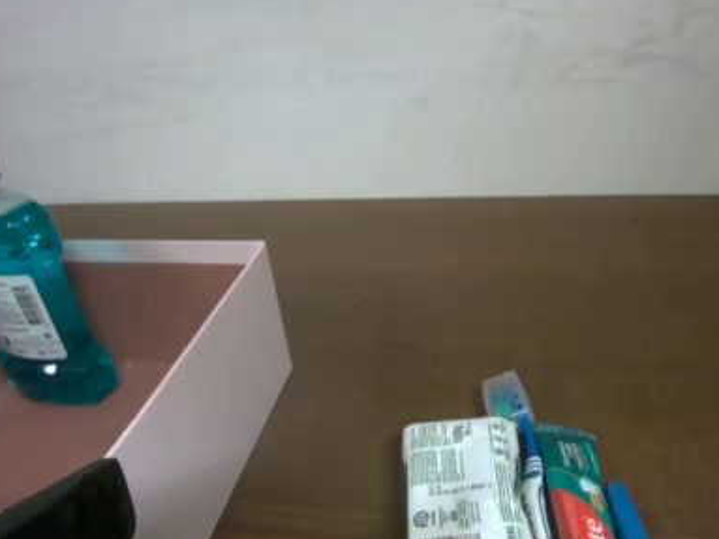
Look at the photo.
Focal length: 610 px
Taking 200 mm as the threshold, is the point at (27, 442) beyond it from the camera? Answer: Yes.
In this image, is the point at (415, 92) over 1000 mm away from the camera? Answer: No.
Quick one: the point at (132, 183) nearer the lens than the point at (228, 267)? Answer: No.
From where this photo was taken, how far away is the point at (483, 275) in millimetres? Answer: 483
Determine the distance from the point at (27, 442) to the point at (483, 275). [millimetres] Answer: 326
